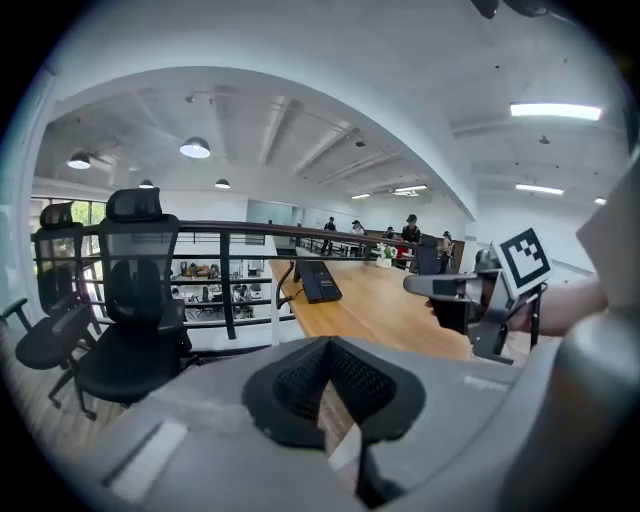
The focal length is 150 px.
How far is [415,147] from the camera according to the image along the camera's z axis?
1.508 metres

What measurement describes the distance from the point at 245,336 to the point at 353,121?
2301mm

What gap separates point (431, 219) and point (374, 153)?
10.287 ft

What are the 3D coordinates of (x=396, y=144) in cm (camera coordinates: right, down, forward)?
(89.0, -138.3, 145.2)

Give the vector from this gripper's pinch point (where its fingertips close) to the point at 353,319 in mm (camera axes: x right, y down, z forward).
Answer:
(85, 126, 320)

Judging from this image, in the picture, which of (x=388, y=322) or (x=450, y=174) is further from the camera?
(x=450, y=174)

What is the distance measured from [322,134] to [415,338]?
4.670 metres

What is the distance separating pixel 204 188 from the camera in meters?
4.625

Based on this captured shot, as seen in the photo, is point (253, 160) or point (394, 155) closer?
point (394, 155)

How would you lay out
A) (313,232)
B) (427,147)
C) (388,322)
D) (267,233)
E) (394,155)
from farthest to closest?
(394,155) → (427,147) → (313,232) → (267,233) → (388,322)

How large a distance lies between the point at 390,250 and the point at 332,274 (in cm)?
54.4

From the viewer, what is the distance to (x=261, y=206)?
6.124 metres

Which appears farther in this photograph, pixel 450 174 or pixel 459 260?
pixel 459 260

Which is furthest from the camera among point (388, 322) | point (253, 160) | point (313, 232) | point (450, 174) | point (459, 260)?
point (253, 160)

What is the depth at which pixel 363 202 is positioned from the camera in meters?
6.135

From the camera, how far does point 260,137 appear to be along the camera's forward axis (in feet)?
11.778

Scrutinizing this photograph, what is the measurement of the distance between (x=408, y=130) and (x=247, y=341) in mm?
2916

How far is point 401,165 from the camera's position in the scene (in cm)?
379.6

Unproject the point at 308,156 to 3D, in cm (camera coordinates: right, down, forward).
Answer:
(-47.2, -355.5, 461.5)

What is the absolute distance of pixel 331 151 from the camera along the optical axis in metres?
3.988

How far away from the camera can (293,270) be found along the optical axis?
854 mm

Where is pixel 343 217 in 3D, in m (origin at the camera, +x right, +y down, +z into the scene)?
(0.902, -1.784, 6.248)

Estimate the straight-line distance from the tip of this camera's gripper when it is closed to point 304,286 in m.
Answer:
0.392

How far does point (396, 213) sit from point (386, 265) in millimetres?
5216

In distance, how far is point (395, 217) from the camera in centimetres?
547.9

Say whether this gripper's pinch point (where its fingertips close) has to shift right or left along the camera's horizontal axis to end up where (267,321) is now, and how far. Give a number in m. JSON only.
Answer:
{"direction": "left", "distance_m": 0.481}

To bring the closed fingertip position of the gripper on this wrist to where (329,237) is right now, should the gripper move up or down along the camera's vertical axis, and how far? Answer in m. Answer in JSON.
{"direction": "up", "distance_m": 0.236}
